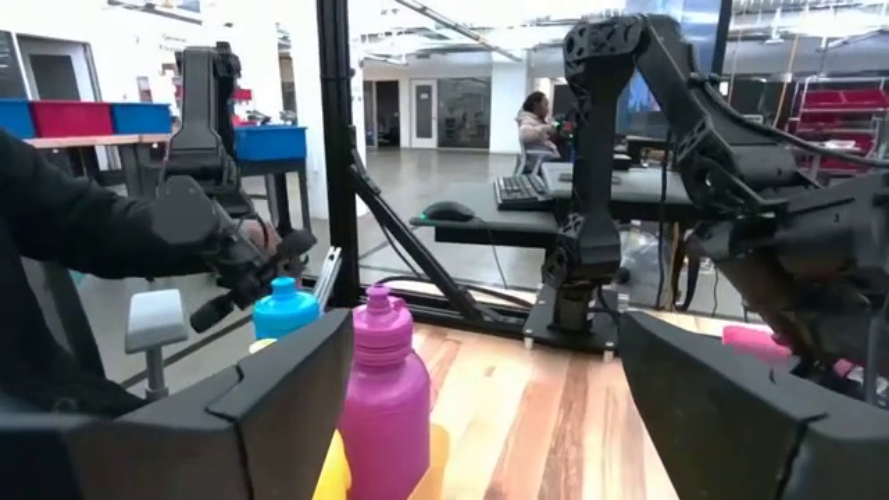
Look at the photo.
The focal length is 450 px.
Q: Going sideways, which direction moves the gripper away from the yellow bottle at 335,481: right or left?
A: Right
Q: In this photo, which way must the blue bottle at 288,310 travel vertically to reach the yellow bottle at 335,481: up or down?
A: Down
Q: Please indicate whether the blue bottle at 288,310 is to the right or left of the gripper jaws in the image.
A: Left
